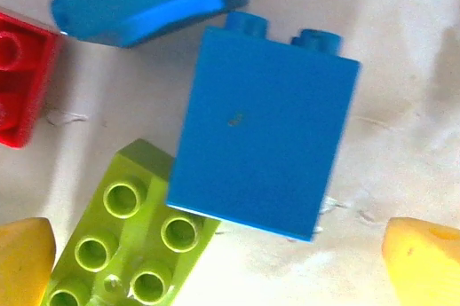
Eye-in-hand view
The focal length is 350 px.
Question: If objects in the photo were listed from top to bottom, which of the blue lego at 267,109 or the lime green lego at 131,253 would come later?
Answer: The lime green lego

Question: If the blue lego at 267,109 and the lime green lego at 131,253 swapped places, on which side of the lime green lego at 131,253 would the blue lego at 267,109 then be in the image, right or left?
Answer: Left

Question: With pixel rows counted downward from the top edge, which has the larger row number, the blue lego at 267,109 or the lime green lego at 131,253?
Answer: The lime green lego

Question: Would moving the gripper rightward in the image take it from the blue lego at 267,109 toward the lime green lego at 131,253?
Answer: No

